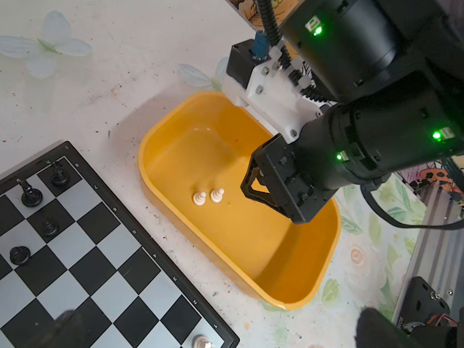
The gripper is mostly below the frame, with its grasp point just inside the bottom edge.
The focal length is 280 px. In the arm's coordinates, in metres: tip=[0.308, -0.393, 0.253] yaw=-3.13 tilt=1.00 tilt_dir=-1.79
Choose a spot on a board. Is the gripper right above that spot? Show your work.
Board: pixel (99, 271)
Going straight down, the gripper lands at: (143, 331)
Error right in the picture ~ -0.049 m
Error up in the picture ~ 0.051 m
Picture right, in the arm's axes = (cos(yaw), sin(yaw)) = (cos(-3.13), sin(-3.13)) = (-1.000, -0.012)
Picture up, in the arm's axes = (-sin(yaw), cos(yaw)) = (0.012, -1.000)
Move = error right * picture right + error up * picture up = -0.049 * (-1.000, -0.012) + 0.051 * (0.012, -1.000) = (0.050, -0.050) m
Goal = tip + move = (0.308, -0.393) + (0.050, -0.050) = (0.358, -0.443) m
Length of the move = sqrt(0.050**2 + (-0.050)**2) = 0.071 m
Lined up (within 0.02 m)? 0.071 >= 0.02, so no
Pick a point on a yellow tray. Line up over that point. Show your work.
Yellow tray: pixel (272, 255)
Going straight down, the gripper lands at: (143, 331)
Error right in the picture ~ 0.159 m
Error up in the picture ~ 0.081 m
Picture right, in the arm's axes = (cos(yaw), sin(yaw)) = (cos(-3.13), sin(-3.13)) = (-1.000, -0.012)
Picture up, in the arm's axes = (-sin(yaw), cos(yaw)) = (0.012, -1.000)
Move = error right * picture right + error up * picture up = 0.159 * (-1.000, -0.012) + 0.081 * (0.012, -1.000) = (-0.158, -0.083) m
Goal = tip + move = (0.308, -0.393) + (-0.158, -0.083) = (0.150, -0.476) m
Length of the move = sqrt((-0.158)**2 + (-0.083)**2) = 0.178 m
Lined up before moving (within 0.02 m)? 0.178 >= 0.02, so no
